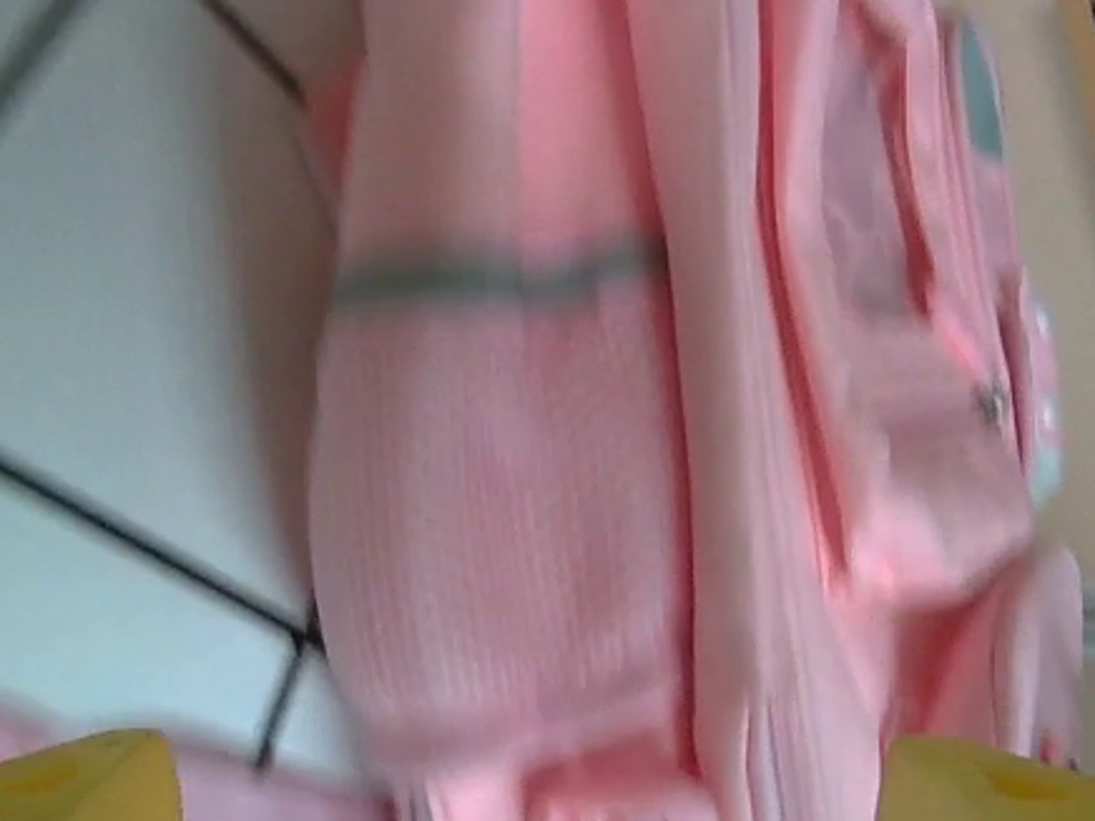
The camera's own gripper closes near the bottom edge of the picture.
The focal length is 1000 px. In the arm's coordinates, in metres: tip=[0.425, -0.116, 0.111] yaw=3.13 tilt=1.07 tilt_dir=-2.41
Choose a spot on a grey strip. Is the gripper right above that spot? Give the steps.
Grey strip: at (425, 279)
Where the gripper would land: (8, 712)
Error right in the image ≈ 0.033 m
Error up in the image ≈ 0.067 m
Image right, in the arm's axes = (cos(yaw), sin(yaw)) = (cos(3.13), sin(3.13)) = (-1.000, 0.012)
Image up, in the arm's axes = (-sin(yaw), cos(yaw)) = (-0.012, -1.000)
Move = error right * image right + error up * image up = 0.033 * (-1.000, 0.012) + 0.067 * (-0.012, -1.000) = (-0.034, -0.067) m
Goal = tip + move = (0.425, -0.116) + (-0.034, -0.067) = (0.391, -0.183) m
Distance to move = sqrt((-0.034)^2 + (-0.067)^2) = 0.075 m
Lined up (within 0.02 m)? 0.075 >= 0.02, so no
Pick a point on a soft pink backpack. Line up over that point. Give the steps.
Soft pink backpack: at (686, 440)
Where the gripper would land: (8, 712)
Error right in the image ≈ 0.075 m
Error up in the image ≈ 0.045 m
Image right, in the arm's axes = (cos(yaw), sin(yaw)) = (cos(3.13), sin(3.13)) = (-1.000, 0.012)
Image up, in the arm's axes = (-sin(yaw), cos(yaw)) = (-0.012, -1.000)
Move = error right * image right + error up * image up = 0.075 * (-1.000, 0.012) + 0.045 * (-0.012, -1.000) = (-0.076, -0.044) m
Goal = tip + move = (0.425, -0.116) + (-0.076, -0.044) = (0.349, -0.160) m
Distance to move = sqrt((-0.076)^2 + (-0.044)^2) = 0.088 m
Lined up already (within 0.02 m)? 0.088 >= 0.02, so no
